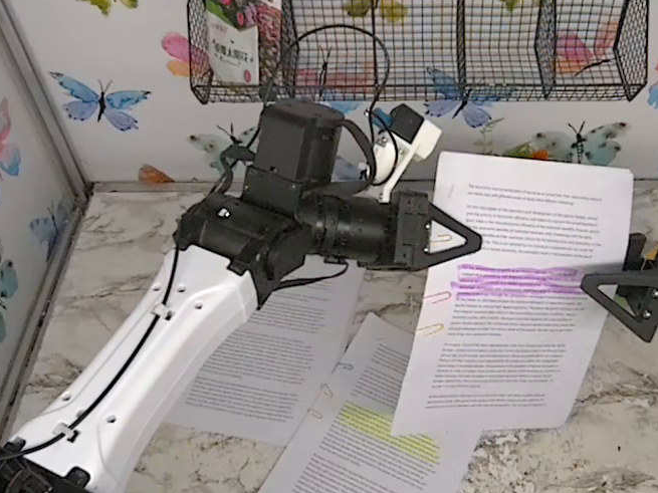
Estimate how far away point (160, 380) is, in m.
0.486
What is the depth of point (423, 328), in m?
0.714
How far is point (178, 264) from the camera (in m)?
0.534
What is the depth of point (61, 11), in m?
1.021
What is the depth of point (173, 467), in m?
0.930
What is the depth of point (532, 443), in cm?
95.4
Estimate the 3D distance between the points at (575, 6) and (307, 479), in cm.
68.8
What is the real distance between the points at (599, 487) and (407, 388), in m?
0.326
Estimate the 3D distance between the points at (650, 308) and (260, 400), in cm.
53.2
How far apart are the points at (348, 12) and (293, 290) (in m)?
0.395
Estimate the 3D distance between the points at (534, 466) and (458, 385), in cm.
23.5
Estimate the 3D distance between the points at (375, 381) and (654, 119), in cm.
59.2
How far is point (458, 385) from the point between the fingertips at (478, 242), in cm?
15.6
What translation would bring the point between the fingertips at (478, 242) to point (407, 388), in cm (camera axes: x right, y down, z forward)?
-6.6, 14.3, 3.7
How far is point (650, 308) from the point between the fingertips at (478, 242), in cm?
16.5
